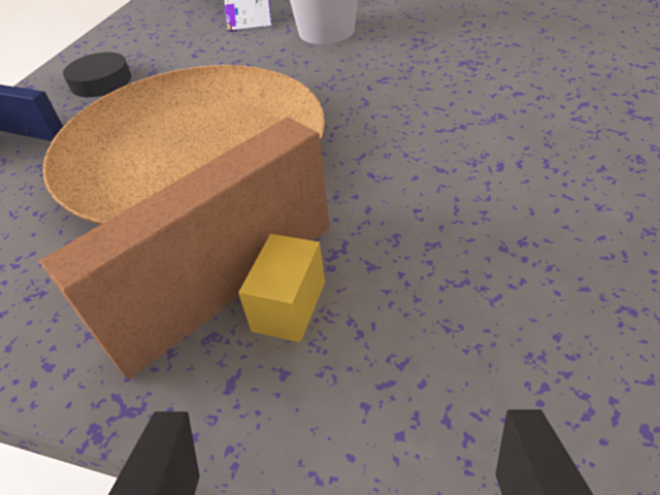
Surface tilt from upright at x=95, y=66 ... 90°
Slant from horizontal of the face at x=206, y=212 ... 90°
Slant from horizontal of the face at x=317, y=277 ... 90°
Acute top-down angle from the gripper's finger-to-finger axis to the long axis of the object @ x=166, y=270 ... 45°
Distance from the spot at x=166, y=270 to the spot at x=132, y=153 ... 0.19 meters
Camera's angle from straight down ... 44°
